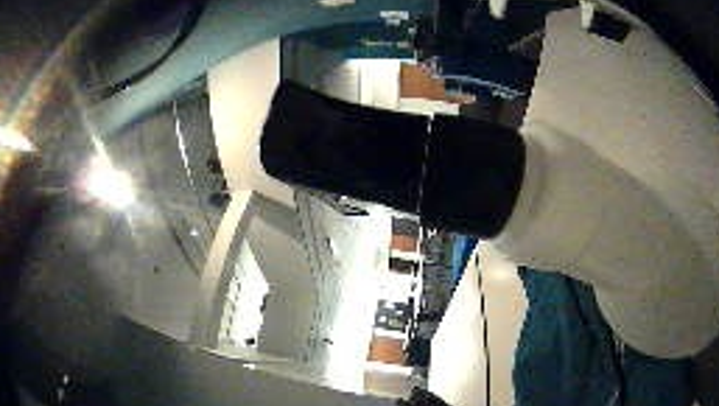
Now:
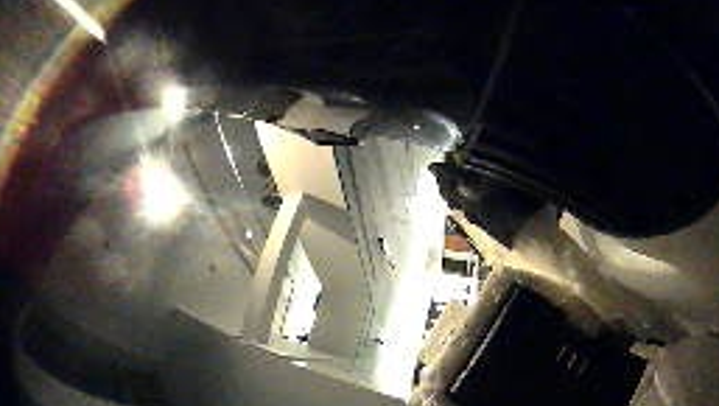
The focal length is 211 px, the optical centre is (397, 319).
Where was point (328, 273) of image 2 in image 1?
[275, 273]
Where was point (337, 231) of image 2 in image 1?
[284, 229]
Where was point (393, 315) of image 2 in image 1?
[341, 314]
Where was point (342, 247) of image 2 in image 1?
[289, 246]
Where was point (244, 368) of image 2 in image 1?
[196, 375]
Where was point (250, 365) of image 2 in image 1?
[202, 371]
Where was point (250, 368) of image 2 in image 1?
[202, 374]
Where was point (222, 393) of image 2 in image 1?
[175, 403]
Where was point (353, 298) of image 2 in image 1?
[301, 298]
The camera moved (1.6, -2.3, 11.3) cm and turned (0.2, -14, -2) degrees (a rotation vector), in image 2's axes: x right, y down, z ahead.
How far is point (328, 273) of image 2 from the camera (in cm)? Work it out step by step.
Same point in image 1: (275, 273)
Lens distortion: too large to triangulate
Depth ≈ 413.5 cm
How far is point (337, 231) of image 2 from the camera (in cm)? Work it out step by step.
Same point in image 1: (284, 229)
Lens distortion: too large to triangulate
Depth ≈ 355.4 cm
